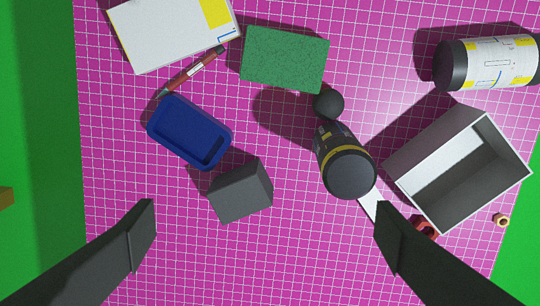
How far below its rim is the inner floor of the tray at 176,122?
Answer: 0.5 inches.
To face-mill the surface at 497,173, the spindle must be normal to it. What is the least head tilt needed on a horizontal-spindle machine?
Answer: 0 deg.
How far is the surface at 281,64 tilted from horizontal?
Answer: 0 deg.
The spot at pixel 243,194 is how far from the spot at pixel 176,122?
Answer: 5.1 inches.
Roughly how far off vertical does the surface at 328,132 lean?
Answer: 0 deg.
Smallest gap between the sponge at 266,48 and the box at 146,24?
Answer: 0.3 inches.
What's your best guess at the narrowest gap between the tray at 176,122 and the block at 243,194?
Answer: 0.6 inches.
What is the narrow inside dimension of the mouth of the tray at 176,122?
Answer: 1.9 inches.
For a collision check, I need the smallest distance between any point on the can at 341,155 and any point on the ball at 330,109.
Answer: 0.2 inches.
